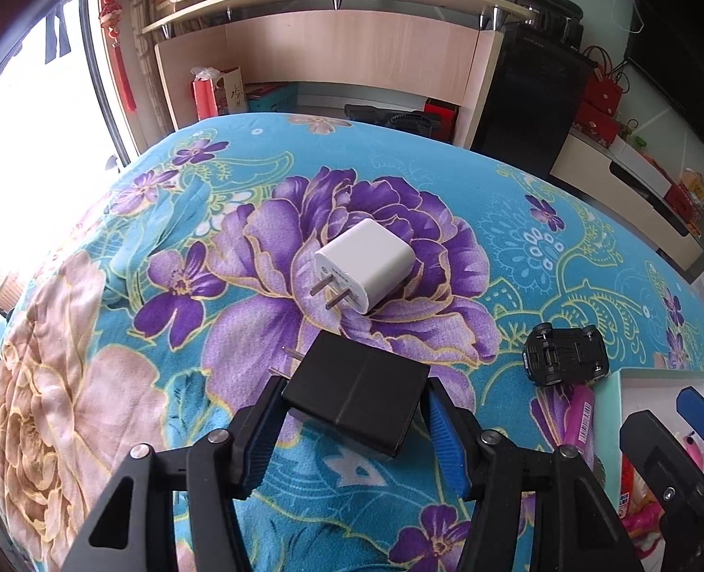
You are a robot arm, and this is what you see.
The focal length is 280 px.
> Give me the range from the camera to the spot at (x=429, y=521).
The spot at (x=429, y=521) appears at a camera distance of 0.092 metres.
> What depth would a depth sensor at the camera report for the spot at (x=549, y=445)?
The spot at (x=549, y=445) has a depth from the camera of 0.114 metres.
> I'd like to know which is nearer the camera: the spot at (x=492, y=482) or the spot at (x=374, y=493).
The nearer to the camera, of the spot at (x=492, y=482) and the spot at (x=374, y=493), is the spot at (x=492, y=482).
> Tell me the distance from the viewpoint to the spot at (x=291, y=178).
In this image, the depth of the spot at (x=291, y=178) is roughly 0.226 metres.
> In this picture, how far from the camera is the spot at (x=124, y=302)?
Seen from the camera, the spot at (x=124, y=302) lies at a depth of 0.144 metres.
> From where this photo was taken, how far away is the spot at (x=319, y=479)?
The spot at (x=319, y=479) appears at a camera distance of 0.104 metres.
